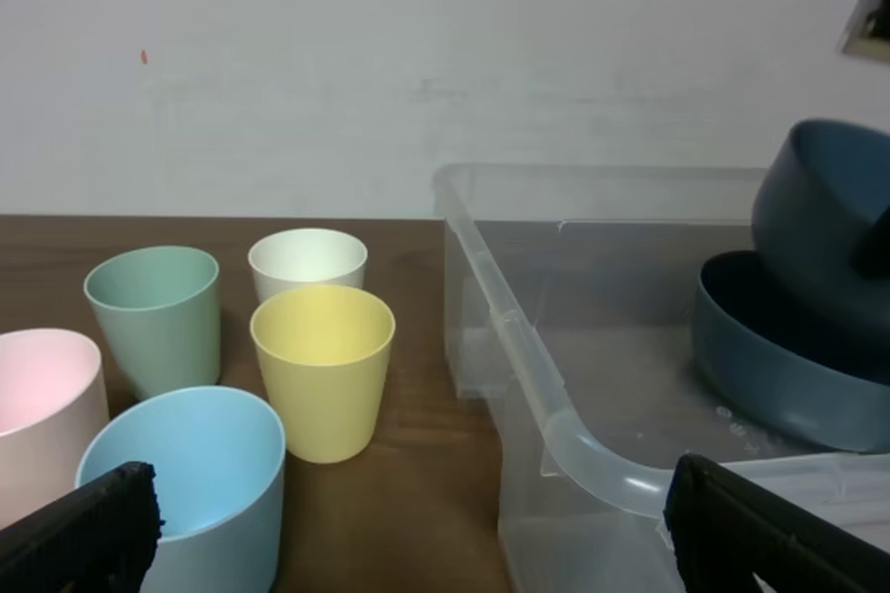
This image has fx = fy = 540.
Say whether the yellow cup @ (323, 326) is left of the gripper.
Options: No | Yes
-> Yes
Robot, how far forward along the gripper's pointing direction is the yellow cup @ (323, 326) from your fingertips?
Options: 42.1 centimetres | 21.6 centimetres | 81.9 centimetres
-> 21.6 centimetres
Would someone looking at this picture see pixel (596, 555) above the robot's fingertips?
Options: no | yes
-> no
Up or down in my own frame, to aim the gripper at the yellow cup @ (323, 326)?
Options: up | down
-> down
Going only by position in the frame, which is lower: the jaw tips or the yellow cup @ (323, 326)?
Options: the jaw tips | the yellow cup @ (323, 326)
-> the jaw tips
